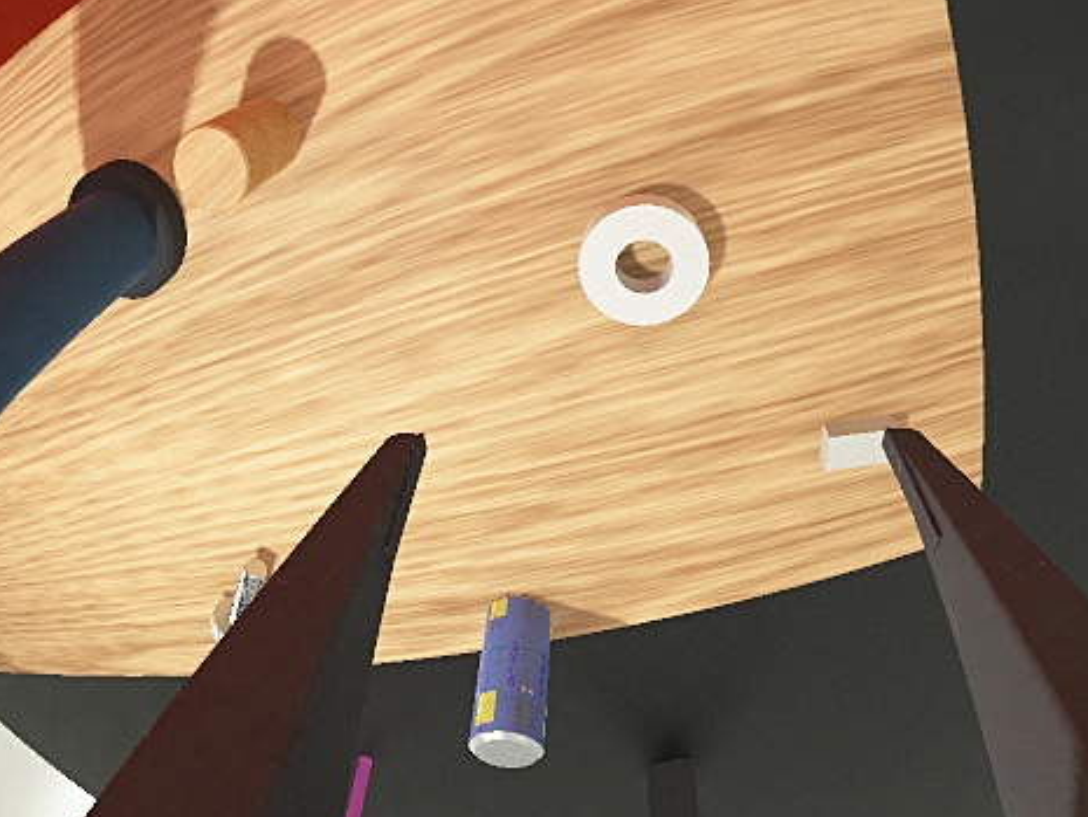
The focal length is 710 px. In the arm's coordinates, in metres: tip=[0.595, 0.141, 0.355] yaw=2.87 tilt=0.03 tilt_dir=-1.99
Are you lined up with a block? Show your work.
Block: pixel (855, 443)
Where the gripper would land: (622, 132)
Gap right in the image ≈ 0.156 m
Gap up in the image ≈ -0.197 m
Image right, in the arm's axes = (cos(yaw), sin(yaw)) = (cos(2.87), sin(2.87)) = (-0.963, 0.268)
Image up, in the arm's axes = (-sin(yaw), cos(yaw)) = (-0.268, -0.963)
Move = gap right × image right + gap up × image up = 0.156 × (-0.963, 0.268) + (-0.197) × (-0.268, -0.963) = (-0.097, 0.232) m
New position = tip + move = (0.595, 0.141) + (-0.097, 0.232) = (0.498, 0.373) m
Distance to move = √((-0.097)² + 0.232²) = 0.251 m
Lined up (within 0.02 m)? 0.251 ≥ 0.02, so no
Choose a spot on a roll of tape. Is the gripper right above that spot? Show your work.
Roll of tape: pixel (658, 289)
Where the gripper would land: (622, 132)
Gap right in the image ≈ 0.020 m
Gap up in the image ≈ -0.084 m
Image right, in the arm's axes = (cos(yaw), sin(yaw)) = (cos(2.87), sin(2.87)) = (-0.963, 0.268)
Image up, in the arm's axes = (-sin(yaw), cos(yaw)) = (-0.268, -0.963)
Move = gap right × image right + gap up × image up = 0.020 × (-0.963, 0.268) + (-0.084) × (-0.268, -0.963) = (0.003, 0.086) m
New position = tip + move = (0.595, 0.141) + (0.003, 0.086) = (0.598, 0.227) m
Distance to move = √(0.003² + 0.086²) = 0.086 m
Lined up (within 0.02 m)? 0.086 ≥ 0.02, so no
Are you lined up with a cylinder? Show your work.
Cylinder: pixel (235, 153)
Where the gripper would land: (622, 132)
Gap right in the image ≈ -0.185 m
Gap up in the image ≈ 0.016 m (measured parallel to the ground, though from here the point appears below the landing spot)
Image right, in the arm's axes = (cos(yaw), sin(yaw)) = (cos(2.87), sin(2.87)) = (-0.963, 0.268)
Image up, in the arm's axes = (-sin(yaw), cos(yaw)) = (-0.268, -0.963)
Move = gap right × image right + gap up × image up = -0.185 × (-0.963, 0.268) + 0.016 × (-0.268, -0.963) = (0.174, -0.065) m
New position = tip + move = (0.595, 0.141) + (0.174, -0.065) = (0.769, 0.076) m
Distance to move = √(0.174² + (-0.065)²) = 0.186 m
Lined up (within 0.02 m)? 0.186 ≥ 0.02, so no
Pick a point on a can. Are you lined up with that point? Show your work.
Can: pixel (513, 684)
Where the gripper would land: (622, 132)
Gap right in the image ≈ -0.078 m
Gap up in the image ≈ -0.357 m
Image right, in the arm's axes = (cos(yaw), sin(yaw)) = (cos(2.87), sin(2.87)) = (-0.963, 0.268)
Image up, in the arm's axes = (-sin(yaw), cos(yaw)) = (-0.268, -0.963)
Move = gap right × image right + gap up × image up = -0.078 × (-0.963, 0.268) + (-0.357) × (-0.268, -0.963) = (0.171, 0.323) m
New position = tip + move = (0.595, 0.141) + (0.171, 0.323) = (0.766, 0.464) m
Distance to move = √(0.171² + 0.323²) = 0.365 m
Lined up (within 0.02 m)? 0.365 ≥ 0.02, so no
